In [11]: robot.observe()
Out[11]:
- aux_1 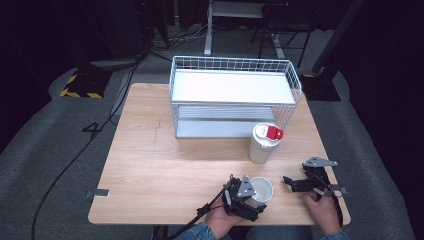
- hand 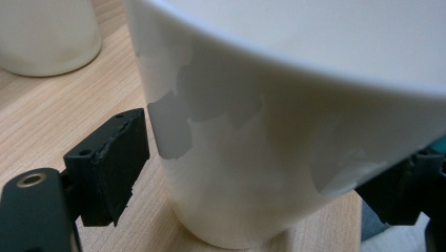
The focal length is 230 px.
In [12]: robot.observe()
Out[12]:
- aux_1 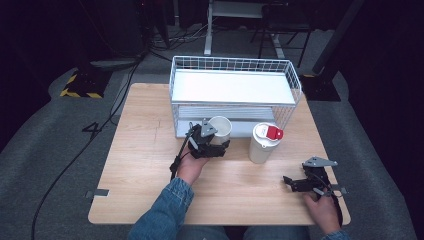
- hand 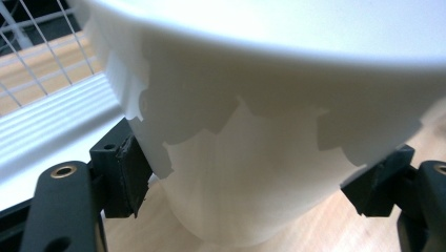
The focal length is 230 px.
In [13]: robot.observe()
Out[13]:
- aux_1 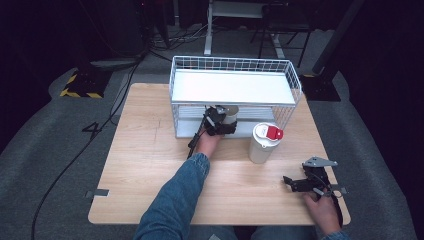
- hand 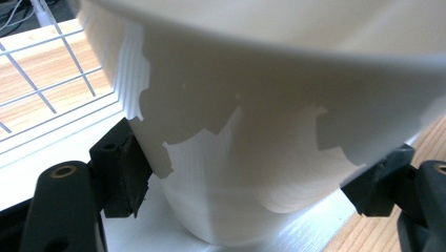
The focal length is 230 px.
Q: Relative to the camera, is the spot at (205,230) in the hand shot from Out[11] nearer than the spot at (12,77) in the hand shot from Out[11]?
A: Yes
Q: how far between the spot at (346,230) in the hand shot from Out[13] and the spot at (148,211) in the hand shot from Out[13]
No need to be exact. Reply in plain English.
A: That's roughly 104 mm.
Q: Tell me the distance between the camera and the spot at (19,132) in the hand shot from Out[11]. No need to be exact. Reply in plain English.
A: 126 mm.
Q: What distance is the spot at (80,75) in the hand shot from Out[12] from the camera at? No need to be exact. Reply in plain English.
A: It's about 278 mm away.
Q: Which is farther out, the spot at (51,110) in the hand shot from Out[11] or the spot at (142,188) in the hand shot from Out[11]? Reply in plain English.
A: The spot at (51,110) in the hand shot from Out[11] is the more distant one.
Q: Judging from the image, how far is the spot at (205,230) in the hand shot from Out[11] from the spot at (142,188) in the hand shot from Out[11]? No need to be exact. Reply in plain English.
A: 46 mm or so.
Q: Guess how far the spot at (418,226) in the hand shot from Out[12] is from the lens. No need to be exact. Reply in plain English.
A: Looks like 66 mm.
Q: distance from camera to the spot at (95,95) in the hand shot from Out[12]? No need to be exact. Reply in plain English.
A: Close to 237 mm.
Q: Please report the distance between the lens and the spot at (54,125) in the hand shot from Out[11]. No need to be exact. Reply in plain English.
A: About 132 mm from the camera.
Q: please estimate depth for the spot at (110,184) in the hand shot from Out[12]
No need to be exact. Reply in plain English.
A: About 73 mm from the camera.
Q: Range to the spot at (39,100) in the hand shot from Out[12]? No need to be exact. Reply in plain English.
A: Depth: 232 mm.
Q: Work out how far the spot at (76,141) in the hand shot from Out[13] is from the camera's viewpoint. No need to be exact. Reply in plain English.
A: It's 138 mm away.
